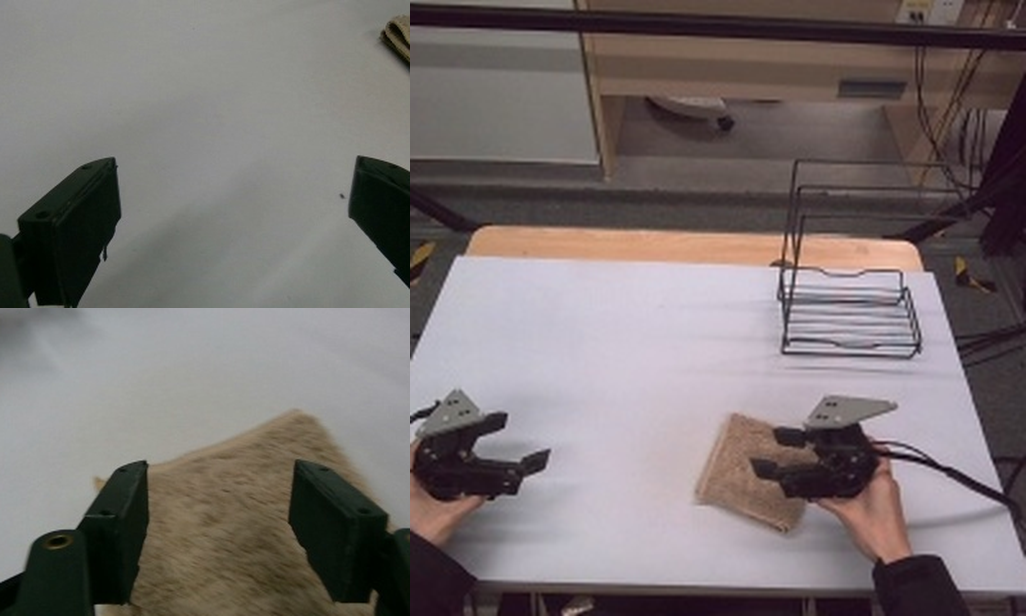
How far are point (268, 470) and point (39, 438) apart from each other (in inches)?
6.45

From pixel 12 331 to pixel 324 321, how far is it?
1.017 feet

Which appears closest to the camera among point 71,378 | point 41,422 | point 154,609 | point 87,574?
point 87,574

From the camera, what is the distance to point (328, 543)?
0.079 meters

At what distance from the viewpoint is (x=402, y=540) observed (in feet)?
0.221

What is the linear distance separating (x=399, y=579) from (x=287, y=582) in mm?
71

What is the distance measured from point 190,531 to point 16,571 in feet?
0.321

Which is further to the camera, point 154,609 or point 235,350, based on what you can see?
point 235,350

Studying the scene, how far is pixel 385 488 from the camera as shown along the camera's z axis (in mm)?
161

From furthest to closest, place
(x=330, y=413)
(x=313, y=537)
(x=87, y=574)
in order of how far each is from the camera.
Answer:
(x=330, y=413), (x=313, y=537), (x=87, y=574)

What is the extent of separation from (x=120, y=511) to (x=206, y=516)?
84 millimetres

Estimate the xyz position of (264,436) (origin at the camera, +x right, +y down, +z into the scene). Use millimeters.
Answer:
(31, -14, 170)

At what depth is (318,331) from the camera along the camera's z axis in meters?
0.245

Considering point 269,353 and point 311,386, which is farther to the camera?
point 269,353

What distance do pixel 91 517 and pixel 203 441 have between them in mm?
133

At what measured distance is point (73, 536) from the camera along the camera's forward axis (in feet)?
0.218

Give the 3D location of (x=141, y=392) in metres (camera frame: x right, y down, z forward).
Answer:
(-0.048, -0.052, 0.233)

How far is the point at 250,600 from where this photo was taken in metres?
0.126

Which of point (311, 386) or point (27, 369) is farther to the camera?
point (27, 369)

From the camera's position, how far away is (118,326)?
0.295 m

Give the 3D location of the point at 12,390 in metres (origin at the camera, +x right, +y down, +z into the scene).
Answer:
(-0.165, -0.061, 0.259)

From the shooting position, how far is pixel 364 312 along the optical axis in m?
0.250

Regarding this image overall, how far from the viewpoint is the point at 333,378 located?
21.3 centimetres
